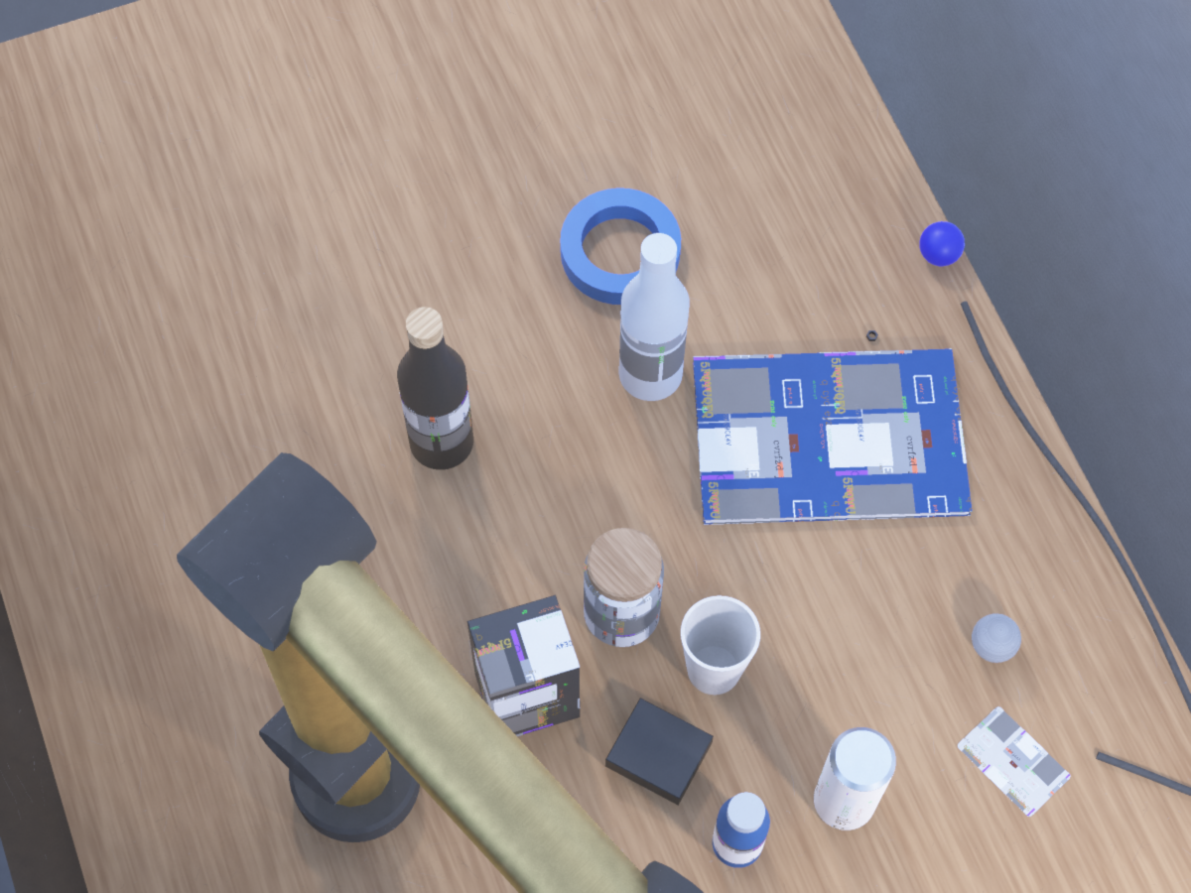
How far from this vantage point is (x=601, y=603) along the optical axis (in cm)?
172.4

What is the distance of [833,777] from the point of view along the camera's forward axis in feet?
5.386

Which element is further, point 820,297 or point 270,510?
point 820,297

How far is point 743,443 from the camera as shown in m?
1.886

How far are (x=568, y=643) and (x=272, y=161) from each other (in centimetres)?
64.1

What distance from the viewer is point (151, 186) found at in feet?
6.595

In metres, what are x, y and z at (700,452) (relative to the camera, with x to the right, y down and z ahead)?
(0.096, 0.006, 1.882)

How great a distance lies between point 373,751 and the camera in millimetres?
1595

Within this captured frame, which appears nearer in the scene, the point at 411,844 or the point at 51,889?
the point at 51,889

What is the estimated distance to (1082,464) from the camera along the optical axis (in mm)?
2488

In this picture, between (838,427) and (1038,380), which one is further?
(1038,380)

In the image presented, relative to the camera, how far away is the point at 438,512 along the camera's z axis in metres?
1.867

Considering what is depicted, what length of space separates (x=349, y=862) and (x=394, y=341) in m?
0.498

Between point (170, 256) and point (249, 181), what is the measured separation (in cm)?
11.1

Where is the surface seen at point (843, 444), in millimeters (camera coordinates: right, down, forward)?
(228, -2, 1886)

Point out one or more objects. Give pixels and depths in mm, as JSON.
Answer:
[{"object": "bottle", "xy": [740, 830], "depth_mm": 1646}]

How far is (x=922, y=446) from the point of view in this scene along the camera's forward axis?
1885 millimetres

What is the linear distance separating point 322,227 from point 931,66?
0.896 m
